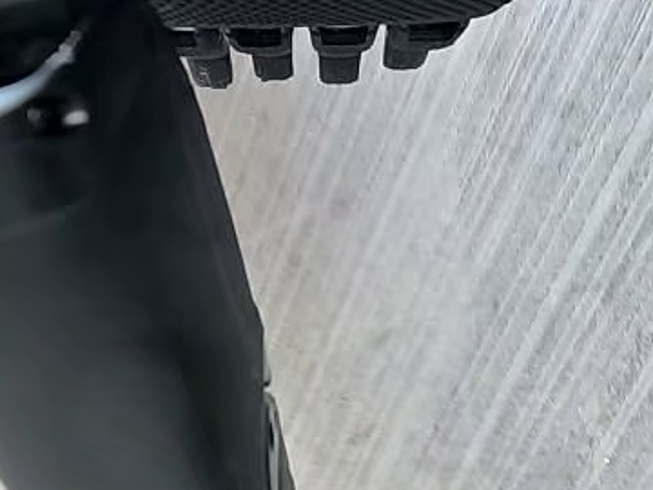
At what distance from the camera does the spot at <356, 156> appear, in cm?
Around 81.9 cm.

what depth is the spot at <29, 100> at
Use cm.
Around 4.4 cm.

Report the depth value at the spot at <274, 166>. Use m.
Around 0.933 m.

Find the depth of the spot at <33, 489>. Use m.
Around 0.060 m.

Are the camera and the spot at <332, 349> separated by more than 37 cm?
Yes.

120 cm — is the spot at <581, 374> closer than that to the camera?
Yes.

